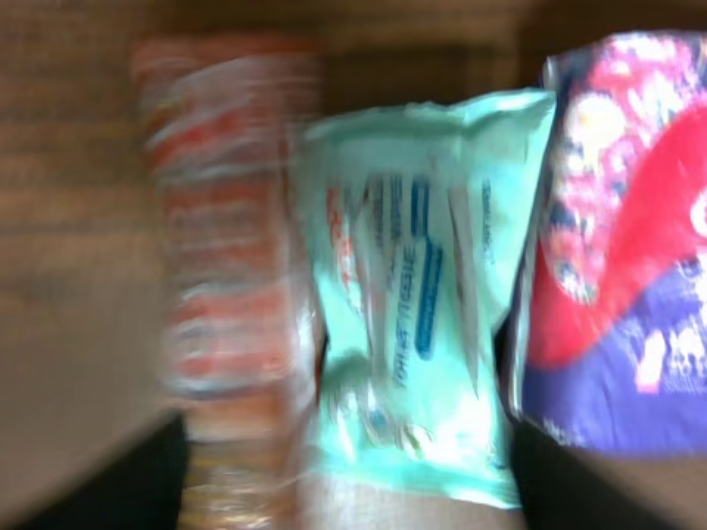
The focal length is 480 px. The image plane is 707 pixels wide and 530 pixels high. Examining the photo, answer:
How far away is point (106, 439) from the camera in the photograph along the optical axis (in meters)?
0.165

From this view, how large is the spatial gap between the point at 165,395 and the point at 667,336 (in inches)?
6.26

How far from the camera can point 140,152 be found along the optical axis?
0.496 ft

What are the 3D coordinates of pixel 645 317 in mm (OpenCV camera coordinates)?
(80, 14, 131)

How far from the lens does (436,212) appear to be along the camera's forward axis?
0.434 ft

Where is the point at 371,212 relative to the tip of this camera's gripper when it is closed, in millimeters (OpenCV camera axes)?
(7, -48, 37)

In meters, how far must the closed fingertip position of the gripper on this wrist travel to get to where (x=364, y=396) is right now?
0.050

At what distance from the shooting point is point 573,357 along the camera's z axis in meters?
0.135

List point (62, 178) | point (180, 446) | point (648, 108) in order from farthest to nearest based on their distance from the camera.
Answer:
1. point (62, 178)
2. point (648, 108)
3. point (180, 446)

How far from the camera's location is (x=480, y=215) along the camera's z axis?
0.133m

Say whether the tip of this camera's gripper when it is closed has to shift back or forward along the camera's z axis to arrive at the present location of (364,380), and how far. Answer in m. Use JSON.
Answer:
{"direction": "forward", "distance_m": 0.050}

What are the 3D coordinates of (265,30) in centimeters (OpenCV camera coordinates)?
(-2.8, -7.5, 15.2)

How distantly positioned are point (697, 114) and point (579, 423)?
90mm

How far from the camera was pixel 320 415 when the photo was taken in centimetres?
14.8

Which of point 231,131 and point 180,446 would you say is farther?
point 231,131

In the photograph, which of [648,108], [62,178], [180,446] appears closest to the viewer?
[180,446]

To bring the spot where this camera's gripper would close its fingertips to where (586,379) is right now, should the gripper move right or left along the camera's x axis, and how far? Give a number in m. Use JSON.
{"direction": "right", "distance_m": 0.068}

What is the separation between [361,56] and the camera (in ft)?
0.523

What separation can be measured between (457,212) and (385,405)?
2.38 inches

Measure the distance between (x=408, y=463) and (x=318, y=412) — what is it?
0.032 meters

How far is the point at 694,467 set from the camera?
219 millimetres

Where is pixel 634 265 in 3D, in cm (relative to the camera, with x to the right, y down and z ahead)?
(7.5, 0.0, 12.8)

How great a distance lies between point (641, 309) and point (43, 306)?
0.181 m

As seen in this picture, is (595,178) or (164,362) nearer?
(595,178)

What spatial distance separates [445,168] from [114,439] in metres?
0.144

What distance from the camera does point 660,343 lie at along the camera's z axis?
0.133 meters

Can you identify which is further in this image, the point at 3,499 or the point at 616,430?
the point at 3,499
